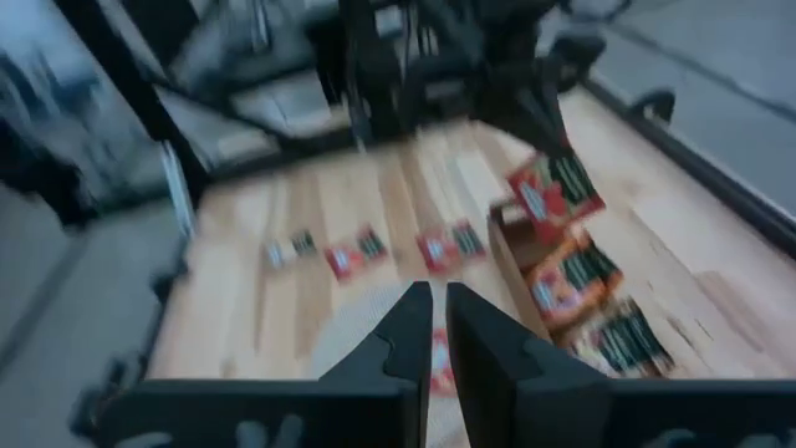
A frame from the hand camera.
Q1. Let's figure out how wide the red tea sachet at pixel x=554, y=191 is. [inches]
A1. approximately 2.2 in

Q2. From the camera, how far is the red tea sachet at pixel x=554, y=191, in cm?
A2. approximately 31.4 cm

